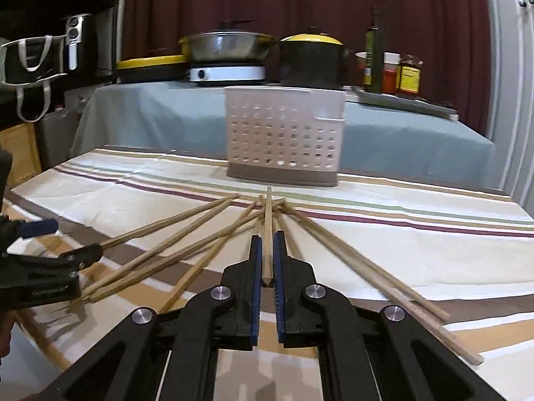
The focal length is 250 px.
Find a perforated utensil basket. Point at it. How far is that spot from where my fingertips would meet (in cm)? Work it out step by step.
Where the fingertips would meet: pixel (269, 251), depth ≈ 12.9 cm
Perforated utensil basket: pixel (285, 135), depth ≈ 37.5 cm
Forward = object depth − fingertip depth = 37.5 − 12.9 = 24.6 cm
Right of the fingertips ≈ 2.6 cm
Down from the fingertips ≈ -10.4 cm
Distance = √(forward² + right² + down²) = √(24.6² + 2.6² + (-10.4)²) = 26.8 cm
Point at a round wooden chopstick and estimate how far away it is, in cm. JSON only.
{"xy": [432, 307], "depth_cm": 16.2}
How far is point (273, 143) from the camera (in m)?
0.385
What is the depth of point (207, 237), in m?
0.256
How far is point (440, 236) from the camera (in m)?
0.258
